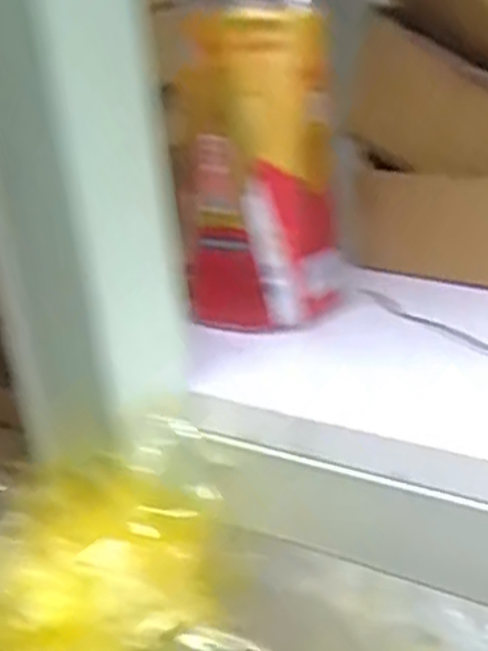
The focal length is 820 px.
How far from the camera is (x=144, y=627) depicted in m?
0.26

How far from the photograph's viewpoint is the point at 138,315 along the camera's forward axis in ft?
0.99

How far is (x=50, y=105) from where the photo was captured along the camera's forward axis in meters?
0.26

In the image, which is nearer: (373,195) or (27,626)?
(27,626)

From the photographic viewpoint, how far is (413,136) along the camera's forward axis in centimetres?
43.9

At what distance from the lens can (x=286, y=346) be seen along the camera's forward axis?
1.297 ft

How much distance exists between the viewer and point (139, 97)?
0.28 metres

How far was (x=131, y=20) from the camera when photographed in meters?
0.28

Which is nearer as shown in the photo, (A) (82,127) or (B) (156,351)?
(A) (82,127)

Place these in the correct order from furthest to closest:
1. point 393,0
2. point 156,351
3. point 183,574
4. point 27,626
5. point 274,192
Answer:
point 393,0, point 274,192, point 156,351, point 183,574, point 27,626

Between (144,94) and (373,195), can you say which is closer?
(144,94)

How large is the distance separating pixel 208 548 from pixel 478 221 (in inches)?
9.35

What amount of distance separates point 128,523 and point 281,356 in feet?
0.45

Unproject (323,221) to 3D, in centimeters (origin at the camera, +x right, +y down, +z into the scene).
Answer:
(3.8, -4.9, 39.3)

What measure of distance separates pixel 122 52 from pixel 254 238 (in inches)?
4.36

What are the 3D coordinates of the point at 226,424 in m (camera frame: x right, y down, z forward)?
(-0.006, 0.037, 0.307)

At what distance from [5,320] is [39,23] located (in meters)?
0.12

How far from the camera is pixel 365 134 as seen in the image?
454mm

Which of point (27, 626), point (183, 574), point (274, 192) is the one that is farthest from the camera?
point (274, 192)

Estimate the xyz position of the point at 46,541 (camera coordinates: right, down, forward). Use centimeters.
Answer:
(-6.6, 7.2, 27.0)

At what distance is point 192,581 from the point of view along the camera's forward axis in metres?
0.28

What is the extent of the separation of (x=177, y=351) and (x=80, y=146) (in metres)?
0.09

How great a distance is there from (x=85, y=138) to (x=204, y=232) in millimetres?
125
